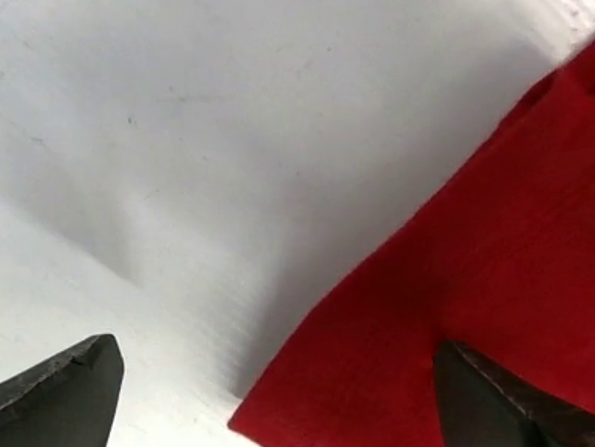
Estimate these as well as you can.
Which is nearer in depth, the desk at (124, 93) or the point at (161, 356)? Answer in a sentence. Between the desk at (124, 93) and the point at (161, 356), the lens is nearest to the desk at (124, 93).
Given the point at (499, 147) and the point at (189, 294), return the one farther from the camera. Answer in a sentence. Given the point at (499, 147) and the point at (189, 294), the farther one from the lens is the point at (189, 294).
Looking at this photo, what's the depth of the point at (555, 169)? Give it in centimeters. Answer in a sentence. The point at (555, 169) lies at roughly 12.9 cm from the camera.
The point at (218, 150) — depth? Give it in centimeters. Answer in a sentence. Seen from the camera, the point at (218, 150) lies at a depth of 14.4 cm.
